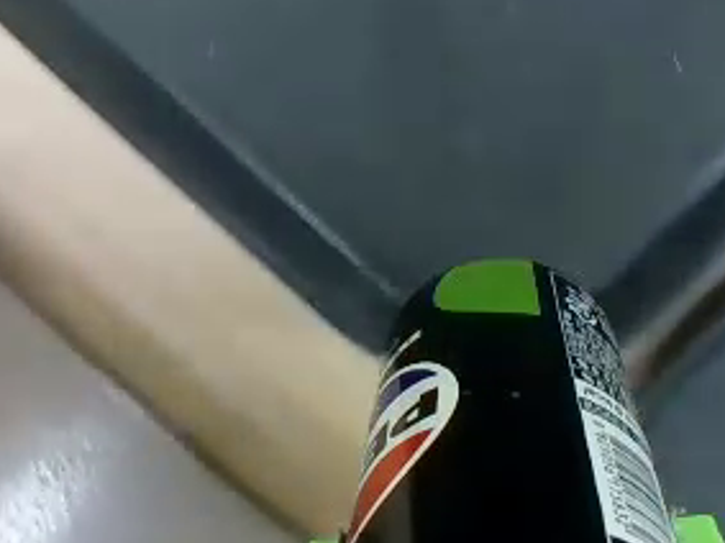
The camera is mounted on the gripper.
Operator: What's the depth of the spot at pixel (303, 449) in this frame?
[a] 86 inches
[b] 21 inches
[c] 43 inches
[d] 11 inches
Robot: d
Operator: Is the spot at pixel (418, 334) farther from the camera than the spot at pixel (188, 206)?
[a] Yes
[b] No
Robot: b
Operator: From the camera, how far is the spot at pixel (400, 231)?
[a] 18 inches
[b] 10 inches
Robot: b
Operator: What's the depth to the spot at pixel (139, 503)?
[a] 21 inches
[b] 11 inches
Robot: b
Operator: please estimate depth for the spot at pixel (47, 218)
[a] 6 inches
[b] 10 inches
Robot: b
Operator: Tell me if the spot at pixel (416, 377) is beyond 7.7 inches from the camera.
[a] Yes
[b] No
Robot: b
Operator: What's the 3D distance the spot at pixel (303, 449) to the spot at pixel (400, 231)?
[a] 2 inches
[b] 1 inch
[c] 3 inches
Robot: c
